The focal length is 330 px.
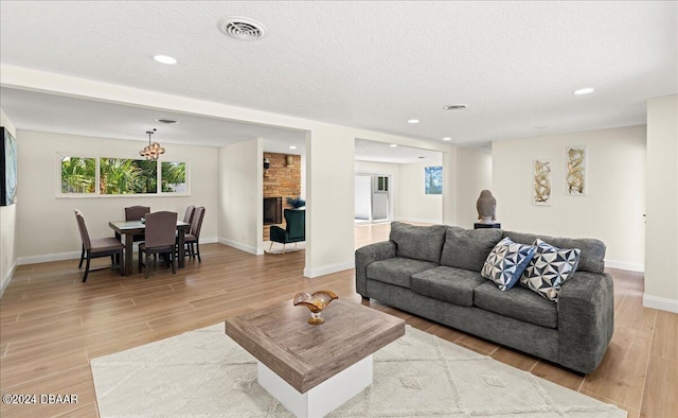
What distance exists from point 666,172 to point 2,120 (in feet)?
25.6

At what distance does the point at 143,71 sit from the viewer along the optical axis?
2.79m

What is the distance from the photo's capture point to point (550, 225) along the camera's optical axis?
614 centimetres

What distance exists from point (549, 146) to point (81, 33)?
6817 mm

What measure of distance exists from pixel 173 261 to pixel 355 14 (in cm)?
453

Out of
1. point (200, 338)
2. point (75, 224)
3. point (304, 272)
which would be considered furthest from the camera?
point (75, 224)

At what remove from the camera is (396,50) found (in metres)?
2.38

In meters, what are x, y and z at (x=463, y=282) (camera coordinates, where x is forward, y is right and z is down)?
(2.93, 1.10, 0.65)

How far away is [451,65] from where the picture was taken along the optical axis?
2670 mm

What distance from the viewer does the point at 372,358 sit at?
7.66ft

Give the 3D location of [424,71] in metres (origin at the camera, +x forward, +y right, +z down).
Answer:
(2.81, 0.73, -1.17)

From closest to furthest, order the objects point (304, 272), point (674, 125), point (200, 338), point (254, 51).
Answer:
1. point (254, 51)
2. point (200, 338)
3. point (674, 125)
4. point (304, 272)

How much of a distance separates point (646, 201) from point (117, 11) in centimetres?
507

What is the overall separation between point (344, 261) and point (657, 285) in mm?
3826

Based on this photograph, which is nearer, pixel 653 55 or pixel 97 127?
pixel 653 55

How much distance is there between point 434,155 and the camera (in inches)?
383

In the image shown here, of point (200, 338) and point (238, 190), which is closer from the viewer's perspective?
point (200, 338)

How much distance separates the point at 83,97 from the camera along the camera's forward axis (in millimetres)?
2979

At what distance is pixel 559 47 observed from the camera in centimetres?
234

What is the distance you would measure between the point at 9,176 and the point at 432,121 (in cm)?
564

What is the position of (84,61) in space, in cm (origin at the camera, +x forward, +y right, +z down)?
(255, -197, -114)

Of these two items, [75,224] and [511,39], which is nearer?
[511,39]

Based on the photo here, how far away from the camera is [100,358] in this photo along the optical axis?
2.55 meters
